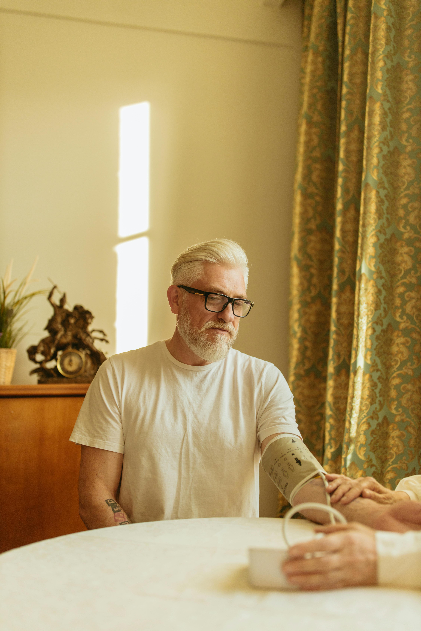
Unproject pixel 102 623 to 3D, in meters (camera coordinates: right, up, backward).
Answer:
(-0.15, -0.43, -0.68)

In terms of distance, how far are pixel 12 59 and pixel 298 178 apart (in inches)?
70.5

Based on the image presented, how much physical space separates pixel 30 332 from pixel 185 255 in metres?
1.45

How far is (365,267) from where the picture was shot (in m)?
2.13

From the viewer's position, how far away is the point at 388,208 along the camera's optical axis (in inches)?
82.7

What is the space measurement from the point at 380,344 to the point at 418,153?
31.5 inches

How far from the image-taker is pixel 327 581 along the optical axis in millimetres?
751

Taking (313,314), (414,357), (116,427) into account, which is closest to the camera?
(116,427)

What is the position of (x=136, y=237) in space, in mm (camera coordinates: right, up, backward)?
(-443, 464, -2936)

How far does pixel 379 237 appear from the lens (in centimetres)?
209

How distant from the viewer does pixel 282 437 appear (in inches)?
56.6

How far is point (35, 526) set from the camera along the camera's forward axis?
84.4 inches

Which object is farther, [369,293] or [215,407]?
[369,293]

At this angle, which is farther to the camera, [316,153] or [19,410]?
[316,153]

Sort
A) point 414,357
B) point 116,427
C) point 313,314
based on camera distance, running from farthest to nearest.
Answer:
point 313,314 → point 414,357 → point 116,427

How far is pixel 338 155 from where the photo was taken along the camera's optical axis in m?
2.65

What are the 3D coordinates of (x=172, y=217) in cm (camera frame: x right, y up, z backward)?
(-23, 60, -301)

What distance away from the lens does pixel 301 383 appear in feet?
9.14

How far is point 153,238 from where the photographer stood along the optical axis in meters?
2.96

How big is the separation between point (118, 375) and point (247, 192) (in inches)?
74.3

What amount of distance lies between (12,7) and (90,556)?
3063 mm

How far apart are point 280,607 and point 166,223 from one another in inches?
99.0

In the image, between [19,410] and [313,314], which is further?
[313,314]
